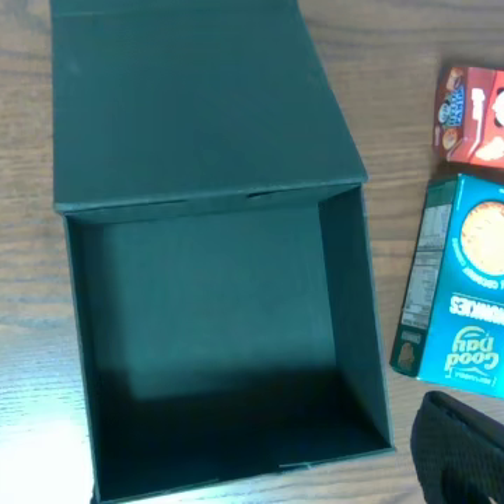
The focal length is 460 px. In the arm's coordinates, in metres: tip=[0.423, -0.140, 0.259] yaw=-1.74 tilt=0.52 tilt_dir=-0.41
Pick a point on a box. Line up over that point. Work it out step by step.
Box: pixel (459, 331)
Spot straight below the gripper: (148, 312)
Error right in the image ≈ 0.233 m
Error up in the image ≈ -0.011 m
Image right, in the arm's axes = (cos(yaw), sin(yaw)) = (cos(-1.74), sin(-1.74)) = (-0.168, -0.986)
Image up, in the arm's axes = (-sin(yaw), cos(yaw)) = (0.986, -0.168)
Move = error right × image right + error up × image up = 0.233 × (-0.168, -0.986) + (-0.011) × (0.986, -0.168) = (-0.050, -0.228) m
Goal = tip + move = (0.423, -0.140) + (-0.050, -0.228) = (0.373, -0.368) m
Length of the move = √((-0.050)² + (-0.228)²) = 0.233 m
Lined up already (within 0.02 m)? 0.233 ≥ 0.02, so no
